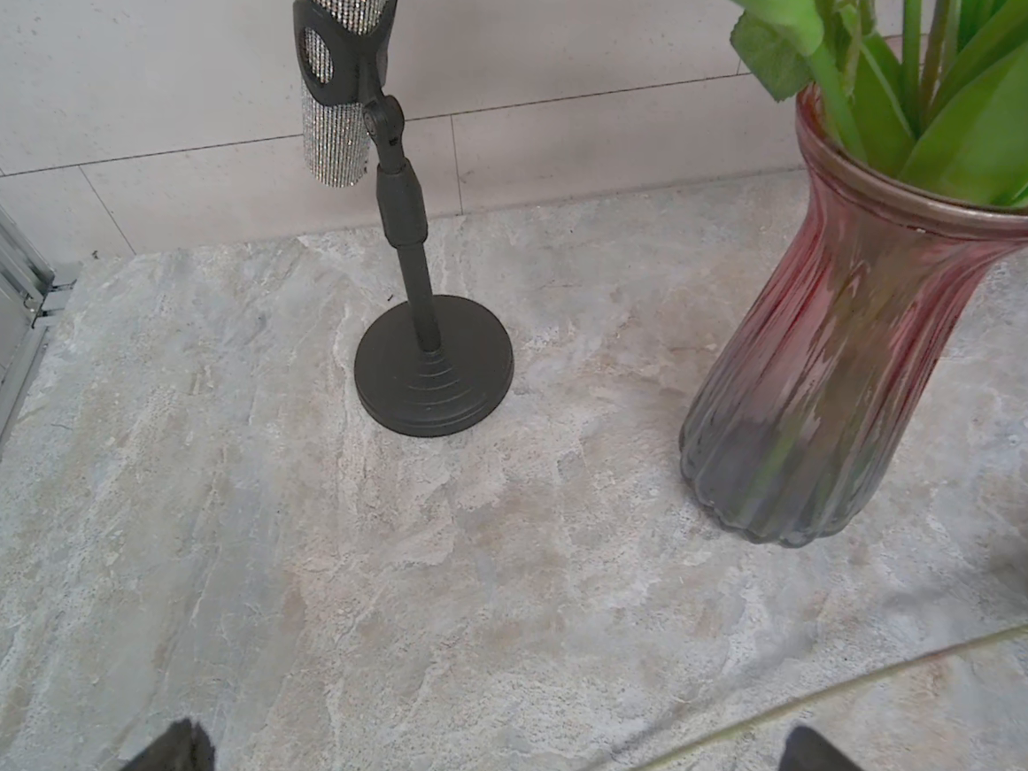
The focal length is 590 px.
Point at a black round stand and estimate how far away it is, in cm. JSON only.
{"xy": [429, 394], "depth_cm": 39.8}
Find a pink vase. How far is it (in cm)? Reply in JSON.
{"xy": [825, 365], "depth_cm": 25.3}
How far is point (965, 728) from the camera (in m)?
0.284
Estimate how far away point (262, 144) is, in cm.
48.4
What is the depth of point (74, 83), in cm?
43.3
